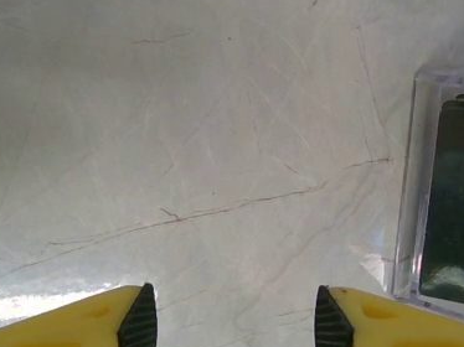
Measured only along the gripper's pointing direction, how far away from the fingertips is the tray seen at [412, 188] in cm? Answer: 11.2 cm.
Looking at the image, is the tray seen at [412, 188] situated on the gripper's left or right? Answer: Right.
